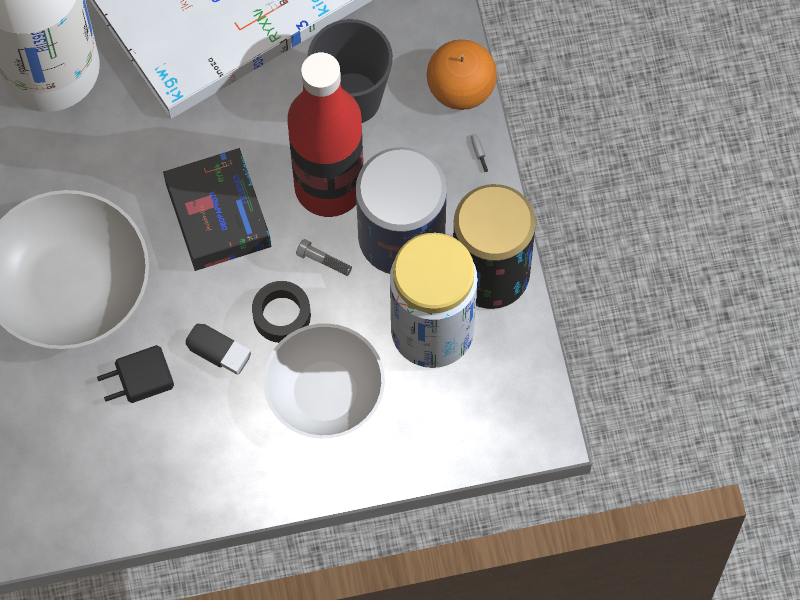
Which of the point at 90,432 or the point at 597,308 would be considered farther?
the point at 597,308

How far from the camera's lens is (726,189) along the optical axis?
3.045m

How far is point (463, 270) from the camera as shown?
2200 millimetres

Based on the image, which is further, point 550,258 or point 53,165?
point 550,258

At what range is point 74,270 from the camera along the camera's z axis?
2352 mm

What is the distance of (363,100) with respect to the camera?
2.338 m

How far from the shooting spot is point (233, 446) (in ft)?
7.550

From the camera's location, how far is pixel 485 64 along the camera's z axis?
2366 mm

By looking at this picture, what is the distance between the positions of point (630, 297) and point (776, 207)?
0.193 metres

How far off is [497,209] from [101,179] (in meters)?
0.365

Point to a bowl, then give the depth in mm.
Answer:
(324, 381), 2316 mm

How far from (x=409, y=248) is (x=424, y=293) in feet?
0.131

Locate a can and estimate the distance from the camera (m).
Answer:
(398, 203), 2.257 m

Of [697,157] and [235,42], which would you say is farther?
[697,157]

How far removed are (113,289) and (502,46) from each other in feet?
2.900

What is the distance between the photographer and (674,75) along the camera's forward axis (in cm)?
309.3

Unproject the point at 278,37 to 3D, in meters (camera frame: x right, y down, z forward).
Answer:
(-0.105, -0.227, 2.406)

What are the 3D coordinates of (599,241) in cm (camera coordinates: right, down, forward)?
(21.7, -6.4, 302.5)

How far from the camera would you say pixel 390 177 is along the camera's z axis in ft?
7.431
